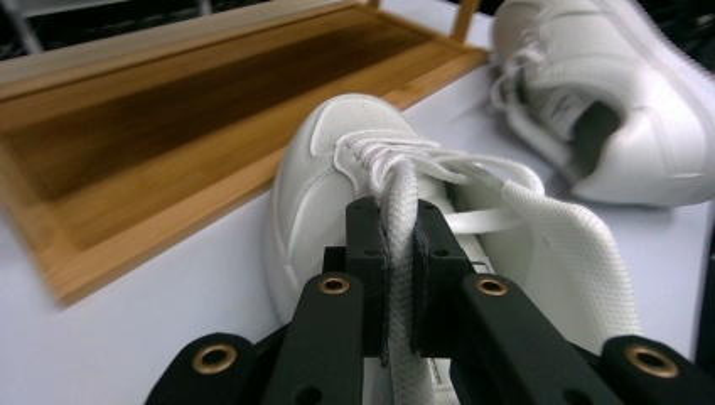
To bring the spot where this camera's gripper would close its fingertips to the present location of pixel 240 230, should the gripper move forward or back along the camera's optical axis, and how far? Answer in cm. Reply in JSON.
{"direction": "forward", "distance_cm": 11.6}

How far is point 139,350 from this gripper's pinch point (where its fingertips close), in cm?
14.5

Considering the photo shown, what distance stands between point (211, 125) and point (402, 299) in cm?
25.5

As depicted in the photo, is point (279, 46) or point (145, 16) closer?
point (279, 46)

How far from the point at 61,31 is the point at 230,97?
2061 millimetres

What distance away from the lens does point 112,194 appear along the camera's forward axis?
0.23 m

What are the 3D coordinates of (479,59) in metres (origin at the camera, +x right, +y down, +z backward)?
(0.141, -0.166, -0.423)

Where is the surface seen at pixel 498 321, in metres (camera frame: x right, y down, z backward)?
(0.024, 0.020, -0.062)

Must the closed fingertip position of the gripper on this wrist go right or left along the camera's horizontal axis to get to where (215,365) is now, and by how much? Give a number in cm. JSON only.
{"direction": "left", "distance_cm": 3.1}

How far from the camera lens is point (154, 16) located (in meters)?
2.07

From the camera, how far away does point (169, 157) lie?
26.3 cm

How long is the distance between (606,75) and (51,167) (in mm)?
389

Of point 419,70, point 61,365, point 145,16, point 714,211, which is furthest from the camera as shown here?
point 145,16

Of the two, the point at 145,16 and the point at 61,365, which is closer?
the point at 61,365

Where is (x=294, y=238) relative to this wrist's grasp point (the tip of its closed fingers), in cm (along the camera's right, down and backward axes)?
(-3.9, 0.9, -5.5)

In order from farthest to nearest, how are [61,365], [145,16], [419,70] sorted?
[145,16] → [419,70] → [61,365]

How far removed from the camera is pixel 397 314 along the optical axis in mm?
90

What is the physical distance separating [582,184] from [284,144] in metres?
0.22

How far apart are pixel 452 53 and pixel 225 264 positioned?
36.7 cm

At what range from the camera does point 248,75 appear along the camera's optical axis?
353mm

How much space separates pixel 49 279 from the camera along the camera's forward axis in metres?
0.19

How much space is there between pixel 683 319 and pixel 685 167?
0.311 feet

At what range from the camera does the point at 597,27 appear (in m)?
0.29

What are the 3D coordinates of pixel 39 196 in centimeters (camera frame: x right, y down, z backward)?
(-19.7, -0.4, -22.5)

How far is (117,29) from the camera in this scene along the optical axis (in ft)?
6.35

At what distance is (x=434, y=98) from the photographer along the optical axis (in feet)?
1.21

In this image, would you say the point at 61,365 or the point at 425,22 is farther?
the point at 425,22
